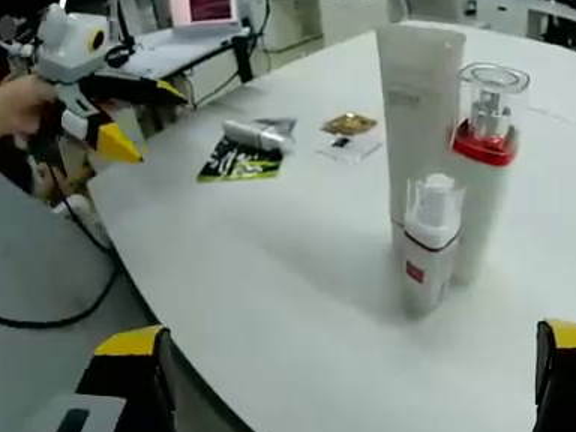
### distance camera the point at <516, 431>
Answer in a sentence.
The camera sees the point at <516, 431> at a depth of 0.132 m.

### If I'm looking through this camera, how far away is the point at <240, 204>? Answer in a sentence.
Relative to the camera, the point at <240, 204> sits at a depth of 0.371 m.

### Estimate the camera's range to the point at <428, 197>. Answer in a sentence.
The point at <428, 197> lies at roughly 0.155 m from the camera.

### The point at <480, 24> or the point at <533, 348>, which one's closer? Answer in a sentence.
Out of the point at <533, 348> and the point at <480, 24>, closest to the camera is the point at <533, 348>.

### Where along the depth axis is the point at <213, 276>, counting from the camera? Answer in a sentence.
The point at <213, 276> appears at a camera distance of 0.300 m.

